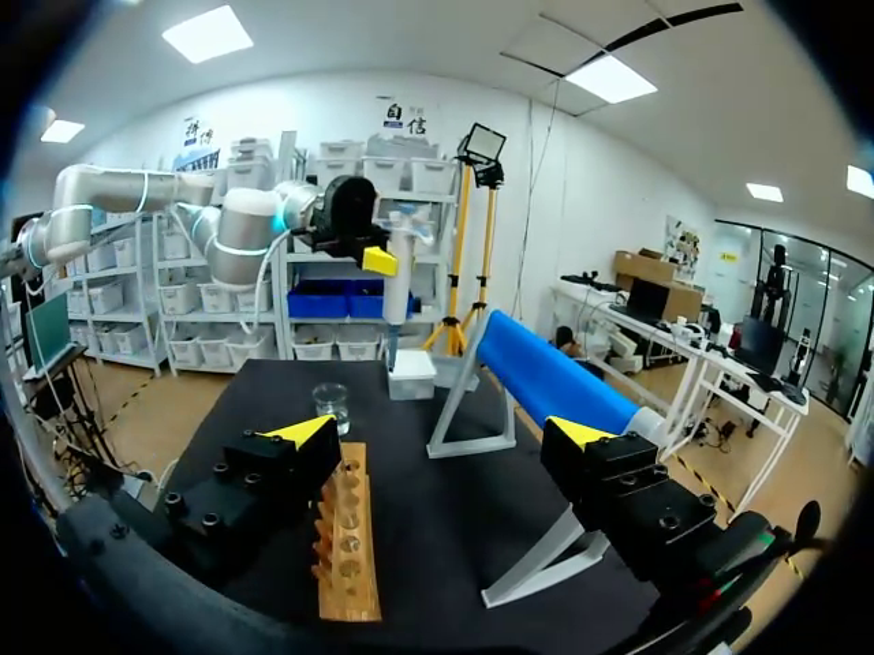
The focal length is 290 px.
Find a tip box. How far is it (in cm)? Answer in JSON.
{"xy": [410, 375], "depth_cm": 61.6}
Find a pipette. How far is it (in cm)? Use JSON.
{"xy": [396, 273], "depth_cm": 31.3}
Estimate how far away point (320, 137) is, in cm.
186.8
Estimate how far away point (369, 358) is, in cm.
202.3
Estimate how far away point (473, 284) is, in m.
2.536
